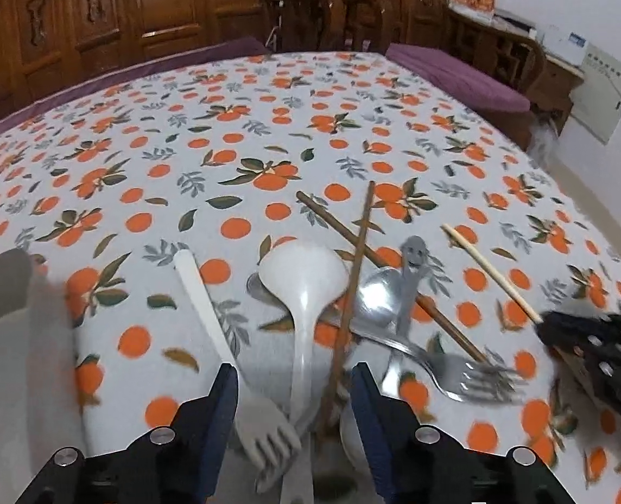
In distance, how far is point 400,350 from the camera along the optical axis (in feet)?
0.59

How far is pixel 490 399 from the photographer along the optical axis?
162 millimetres

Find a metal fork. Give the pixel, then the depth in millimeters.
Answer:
(457, 380), 170 millimeters

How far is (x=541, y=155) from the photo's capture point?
1.34 metres

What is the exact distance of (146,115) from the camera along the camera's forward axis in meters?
0.36

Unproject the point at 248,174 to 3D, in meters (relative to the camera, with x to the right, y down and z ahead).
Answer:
(-0.053, -0.067, 0.279)

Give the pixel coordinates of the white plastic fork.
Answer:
[267, 435]

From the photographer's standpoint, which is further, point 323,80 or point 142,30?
point 142,30

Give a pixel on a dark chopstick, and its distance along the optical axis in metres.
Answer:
[346,324], 0.186 metres

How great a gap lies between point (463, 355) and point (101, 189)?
32.1 centimetres

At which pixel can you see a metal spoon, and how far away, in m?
[381, 294], 0.196 m

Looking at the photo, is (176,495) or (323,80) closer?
(176,495)

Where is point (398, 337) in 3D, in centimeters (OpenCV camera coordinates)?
(5.1, 4.8, 18.3)

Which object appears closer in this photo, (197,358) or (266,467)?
(266,467)

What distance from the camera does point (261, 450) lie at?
0.14 meters

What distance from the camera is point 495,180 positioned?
31.6cm

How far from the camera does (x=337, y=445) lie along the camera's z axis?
0.14 metres

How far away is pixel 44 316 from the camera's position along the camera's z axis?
13.3cm

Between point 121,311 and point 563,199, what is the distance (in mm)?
464

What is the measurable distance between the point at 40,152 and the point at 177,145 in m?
0.21

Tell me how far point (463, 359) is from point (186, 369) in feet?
0.53
